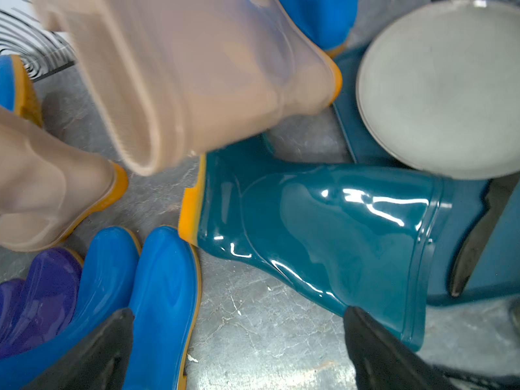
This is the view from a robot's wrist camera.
**Question:** Which way does the tan boot at <6, 169> slide in the picture if it's pulled toward the glossy dark teal boot at <337, 228>, left or right?
**Answer:** Right.

**Question:** If the glossy dark teal boot at <337, 228> were moved halfway toward the glossy purple rubber boot at <42, 313>, would it then be right of the glossy purple rubber boot at <42, 313> in the camera's view?
**Answer:** Yes.

**Question:** Suppose someone pokes the glossy purple rubber boot at <42, 313> so it slides right in the picture; does it go toward the centre or away from the centre of the frame?
**Answer:** Toward the centre.

